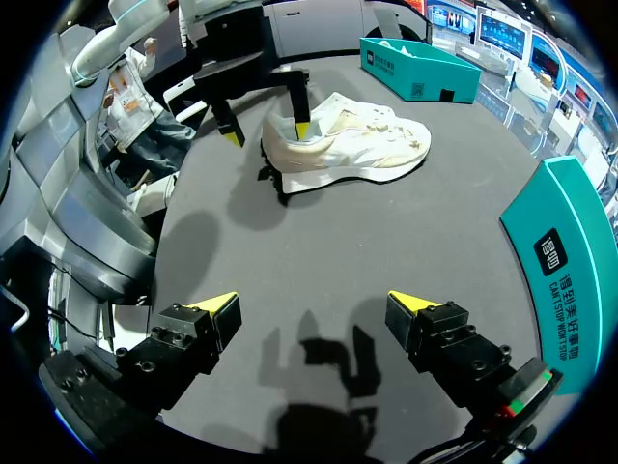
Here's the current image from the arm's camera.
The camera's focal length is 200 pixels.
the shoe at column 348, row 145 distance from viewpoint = 10.4 inches
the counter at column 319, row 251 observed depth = 10.5 inches
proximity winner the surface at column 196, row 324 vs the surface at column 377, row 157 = the surface at column 196, row 324
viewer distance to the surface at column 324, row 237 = 10.9 inches
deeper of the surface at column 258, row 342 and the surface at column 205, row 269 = the surface at column 205, row 269
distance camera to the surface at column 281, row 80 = 7.4 inches
